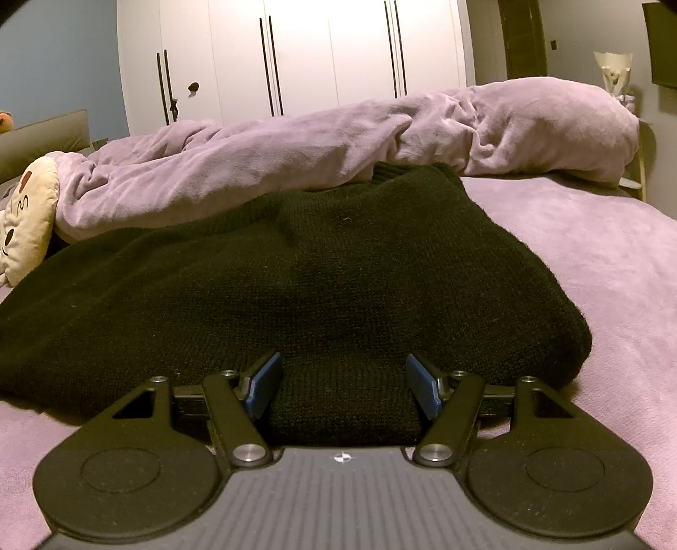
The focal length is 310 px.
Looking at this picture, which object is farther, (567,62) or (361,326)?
(567,62)

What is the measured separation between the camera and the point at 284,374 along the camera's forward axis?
4.71 inches

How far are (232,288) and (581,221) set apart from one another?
0.35 metres

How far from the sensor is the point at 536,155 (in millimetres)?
393

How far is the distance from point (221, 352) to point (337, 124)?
0.43 meters

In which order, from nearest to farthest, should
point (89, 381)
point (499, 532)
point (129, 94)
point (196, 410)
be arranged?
1. point (499, 532)
2. point (196, 410)
3. point (89, 381)
4. point (129, 94)

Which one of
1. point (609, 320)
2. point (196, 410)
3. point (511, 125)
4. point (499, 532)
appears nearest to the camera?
point (499, 532)

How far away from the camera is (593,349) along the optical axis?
134 millimetres

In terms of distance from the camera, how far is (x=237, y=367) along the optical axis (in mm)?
122

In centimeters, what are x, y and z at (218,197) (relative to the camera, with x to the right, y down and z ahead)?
(-18.6, -13.3, 43.1)

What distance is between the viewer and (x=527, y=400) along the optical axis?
7.2 centimetres

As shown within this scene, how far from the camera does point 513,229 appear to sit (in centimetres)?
26.9

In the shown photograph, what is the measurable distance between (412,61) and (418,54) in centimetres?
6.8

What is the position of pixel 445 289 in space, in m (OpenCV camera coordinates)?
(0.048, 0.001, 0.145)

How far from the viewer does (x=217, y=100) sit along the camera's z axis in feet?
5.64

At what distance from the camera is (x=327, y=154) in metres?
0.44

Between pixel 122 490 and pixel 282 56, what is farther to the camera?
pixel 282 56

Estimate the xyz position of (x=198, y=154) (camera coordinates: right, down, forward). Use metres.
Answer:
(-0.235, -0.214, 0.441)

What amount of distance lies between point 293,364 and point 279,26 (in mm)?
2160

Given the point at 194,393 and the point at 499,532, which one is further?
the point at 194,393

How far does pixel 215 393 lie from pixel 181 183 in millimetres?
439

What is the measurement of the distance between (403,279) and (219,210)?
14.92 inches

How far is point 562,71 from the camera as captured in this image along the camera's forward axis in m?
1.69
